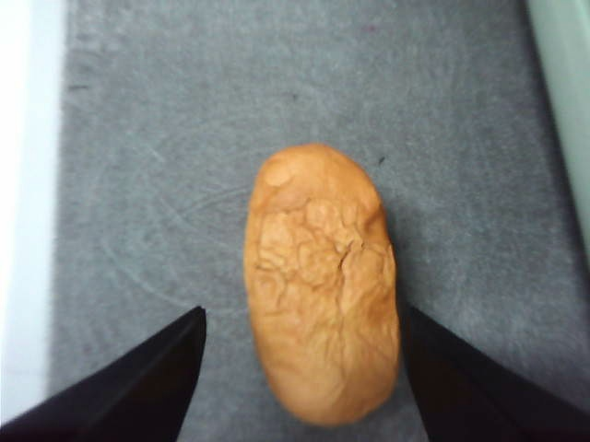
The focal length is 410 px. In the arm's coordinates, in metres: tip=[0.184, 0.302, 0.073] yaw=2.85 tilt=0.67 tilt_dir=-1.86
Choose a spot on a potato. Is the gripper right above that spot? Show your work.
Potato: at (324, 286)
Where the gripper would land: (305, 319)
Error right in the picture: about 0.005 m
Error up in the picture: about 0.009 m
Picture right, in the arm's axes = (cos(yaw), sin(yaw)) = (cos(2.85), sin(2.85)) = (-0.958, 0.287)
Picture up, in the arm's axes = (-sin(yaw), cos(yaw)) = (-0.287, -0.958)
Move = error right * picture right + error up * picture up = 0.005 * (-0.958, 0.287) + 0.009 * (-0.287, -0.958) = (-0.007, -0.007) m
New position = tip + move = (0.184, 0.302) + (-0.007, -0.007) = (0.177, 0.295) m
Length of the move = sqrt((-0.007)^2 + (-0.007)^2) = 0.010 m
Lined up (within 0.02 m)? 0.010 < 0.02, so yes
